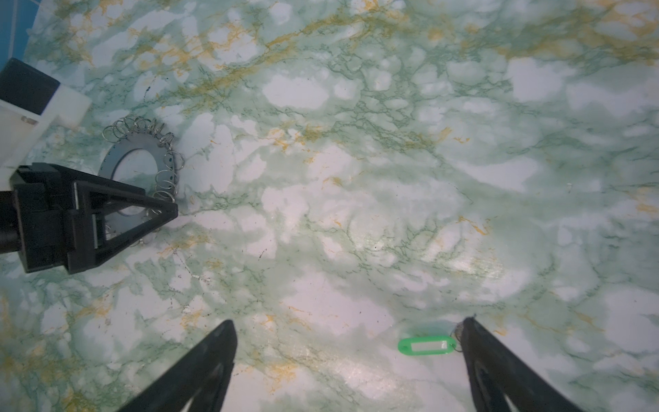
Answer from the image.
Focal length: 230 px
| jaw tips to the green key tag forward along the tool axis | 6.5 centimeters. |
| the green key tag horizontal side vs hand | Right. |
